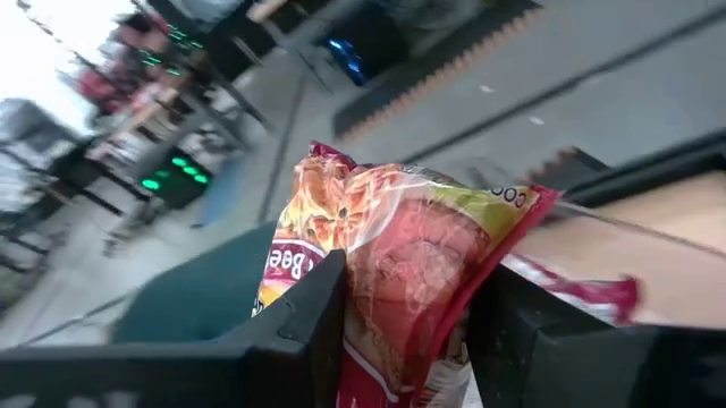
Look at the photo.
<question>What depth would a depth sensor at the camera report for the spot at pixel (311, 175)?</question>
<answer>12.8 cm.</answer>
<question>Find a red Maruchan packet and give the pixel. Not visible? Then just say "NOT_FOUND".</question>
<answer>(410, 237)</answer>
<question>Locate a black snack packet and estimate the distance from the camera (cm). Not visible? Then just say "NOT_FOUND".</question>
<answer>NOT_FOUND</answer>
